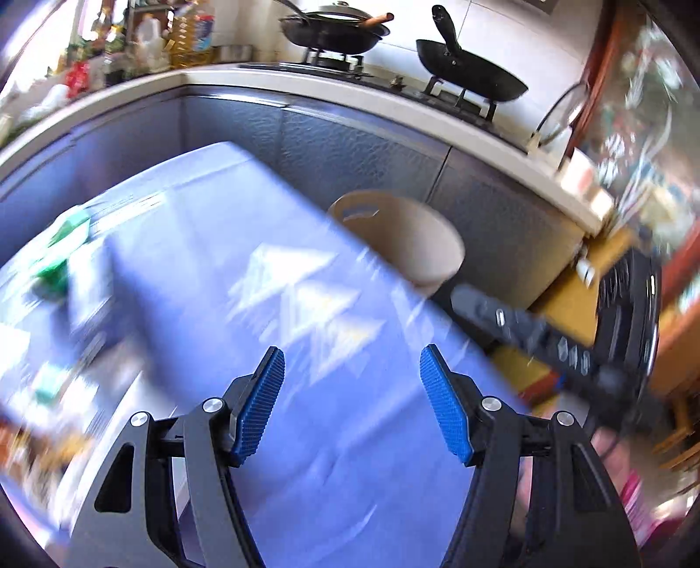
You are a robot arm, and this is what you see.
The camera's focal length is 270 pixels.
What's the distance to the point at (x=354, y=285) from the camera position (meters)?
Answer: 0.250 m.
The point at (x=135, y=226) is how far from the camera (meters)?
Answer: 0.232 m.
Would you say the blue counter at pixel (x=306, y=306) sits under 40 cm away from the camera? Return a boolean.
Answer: True
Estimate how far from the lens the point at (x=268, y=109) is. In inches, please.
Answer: 20.5 in.
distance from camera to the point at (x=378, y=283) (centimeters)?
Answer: 25.4 cm.
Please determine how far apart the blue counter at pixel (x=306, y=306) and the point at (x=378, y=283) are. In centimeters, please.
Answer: 7.2 cm.
